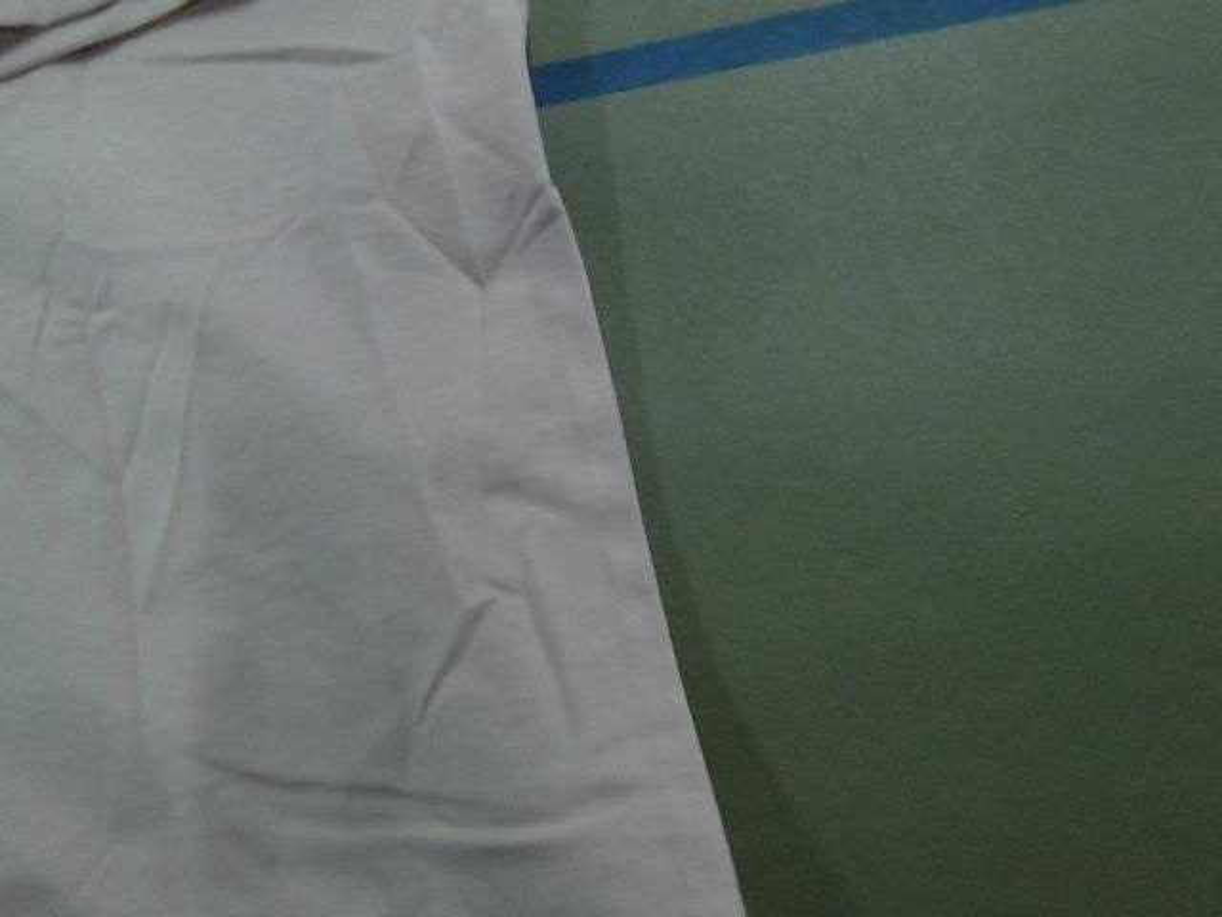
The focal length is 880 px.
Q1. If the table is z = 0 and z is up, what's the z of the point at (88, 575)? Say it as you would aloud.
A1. zero inches

